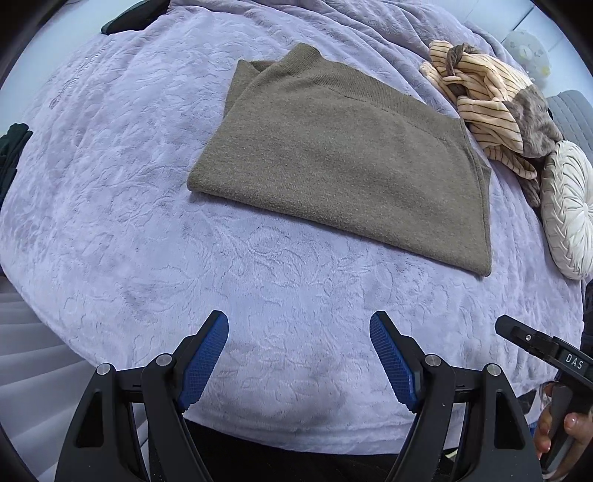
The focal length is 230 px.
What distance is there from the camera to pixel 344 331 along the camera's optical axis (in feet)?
0.68

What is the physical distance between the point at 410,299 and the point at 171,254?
25.7cm

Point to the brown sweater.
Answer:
(344, 159)

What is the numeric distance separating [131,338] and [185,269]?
97mm

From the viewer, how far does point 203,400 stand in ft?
0.56

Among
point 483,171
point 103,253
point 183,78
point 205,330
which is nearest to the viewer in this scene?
point 205,330

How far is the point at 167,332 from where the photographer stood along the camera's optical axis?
18.2cm

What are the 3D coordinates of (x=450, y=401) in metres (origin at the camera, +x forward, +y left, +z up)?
(0.049, -0.049, -0.048)

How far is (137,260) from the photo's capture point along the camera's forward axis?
19.1cm

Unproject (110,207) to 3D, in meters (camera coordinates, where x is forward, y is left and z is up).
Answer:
(0.193, 0.214, 0.051)

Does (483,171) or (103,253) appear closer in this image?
(103,253)

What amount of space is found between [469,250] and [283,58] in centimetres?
39.2

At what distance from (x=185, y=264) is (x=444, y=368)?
21.4cm

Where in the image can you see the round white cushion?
[567,211]

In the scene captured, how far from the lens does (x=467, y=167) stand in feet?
0.96

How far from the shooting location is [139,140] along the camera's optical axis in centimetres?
21.0

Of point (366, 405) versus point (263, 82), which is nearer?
point (366, 405)

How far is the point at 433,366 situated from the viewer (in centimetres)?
6.6

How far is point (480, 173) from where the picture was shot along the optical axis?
0.972ft
